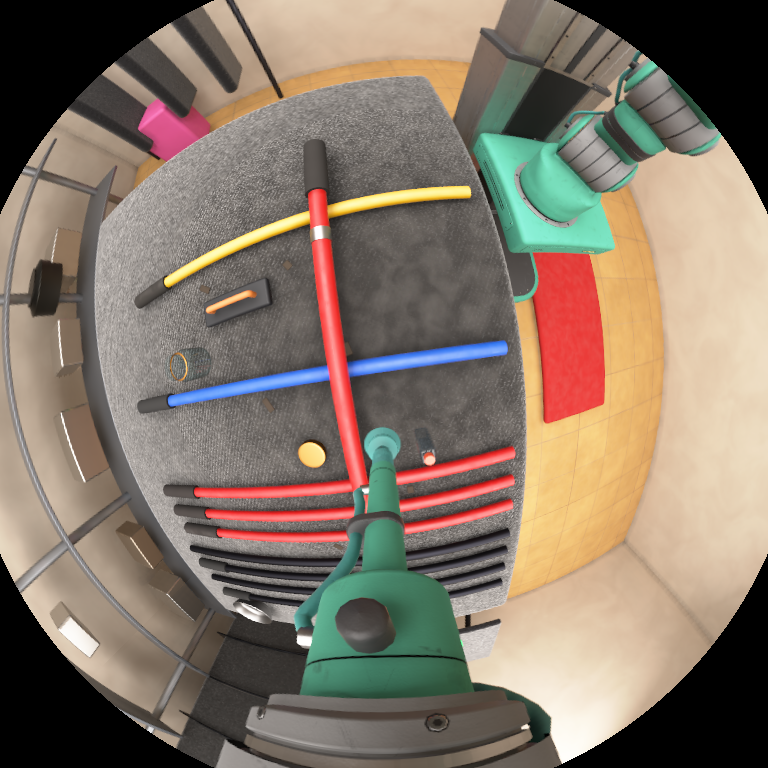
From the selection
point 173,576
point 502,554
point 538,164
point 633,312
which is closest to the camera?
point 538,164

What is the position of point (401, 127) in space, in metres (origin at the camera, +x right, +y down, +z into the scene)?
(0.038, -0.551, 0.342)

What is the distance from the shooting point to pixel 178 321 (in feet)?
1.409

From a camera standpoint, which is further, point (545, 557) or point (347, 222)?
point (545, 557)

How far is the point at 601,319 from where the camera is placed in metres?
1.086

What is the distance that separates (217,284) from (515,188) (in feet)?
2.101

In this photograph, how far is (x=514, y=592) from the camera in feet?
5.008

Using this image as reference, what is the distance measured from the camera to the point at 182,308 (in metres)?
0.424

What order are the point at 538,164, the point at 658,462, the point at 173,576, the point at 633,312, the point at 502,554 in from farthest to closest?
1. the point at 658,462
2. the point at 633,312
3. the point at 173,576
4. the point at 502,554
5. the point at 538,164

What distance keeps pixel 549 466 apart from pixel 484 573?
3.429 ft

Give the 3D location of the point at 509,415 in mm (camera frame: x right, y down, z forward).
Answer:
(249, 62, 457)

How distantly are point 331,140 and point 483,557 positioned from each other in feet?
3.411

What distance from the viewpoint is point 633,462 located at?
127.1 centimetres

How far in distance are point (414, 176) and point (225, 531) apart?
37.55 inches

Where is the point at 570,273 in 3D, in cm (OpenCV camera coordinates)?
(99.8, -59.1, 100.6)

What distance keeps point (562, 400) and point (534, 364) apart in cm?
27.0

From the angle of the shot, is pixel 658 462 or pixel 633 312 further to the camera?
pixel 658 462

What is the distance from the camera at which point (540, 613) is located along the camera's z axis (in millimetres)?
1243

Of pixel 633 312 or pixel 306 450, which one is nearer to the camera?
pixel 306 450

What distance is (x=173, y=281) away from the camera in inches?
15.45

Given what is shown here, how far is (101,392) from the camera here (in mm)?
629

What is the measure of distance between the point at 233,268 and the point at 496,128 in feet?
2.118

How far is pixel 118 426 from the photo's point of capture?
49.0 centimetres
